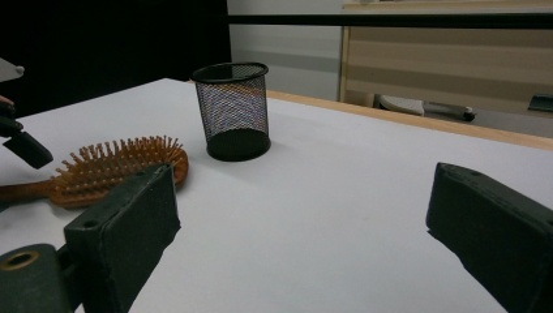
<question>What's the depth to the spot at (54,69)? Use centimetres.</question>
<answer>119.7 cm</answer>
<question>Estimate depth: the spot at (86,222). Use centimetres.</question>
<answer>6.1 cm</answer>
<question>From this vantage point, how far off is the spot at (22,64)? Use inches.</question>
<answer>43.8 in</answer>
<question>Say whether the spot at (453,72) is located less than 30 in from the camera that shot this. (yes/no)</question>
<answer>No</answer>
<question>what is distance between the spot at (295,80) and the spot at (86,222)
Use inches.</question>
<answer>65.3 in</answer>
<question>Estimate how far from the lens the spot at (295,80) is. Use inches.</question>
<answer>64.9 in</answer>
